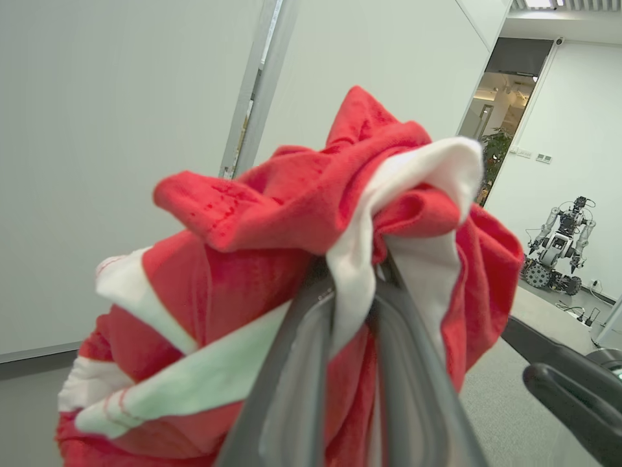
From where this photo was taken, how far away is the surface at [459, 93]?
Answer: 124 centimeters
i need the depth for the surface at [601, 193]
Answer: 293 centimeters
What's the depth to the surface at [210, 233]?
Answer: 8 centimeters
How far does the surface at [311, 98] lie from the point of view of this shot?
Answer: 82 centimeters
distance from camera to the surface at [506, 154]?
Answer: 361 centimeters
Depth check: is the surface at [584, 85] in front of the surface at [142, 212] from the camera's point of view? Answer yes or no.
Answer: no
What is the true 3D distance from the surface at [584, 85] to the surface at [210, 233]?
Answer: 447 centimeters
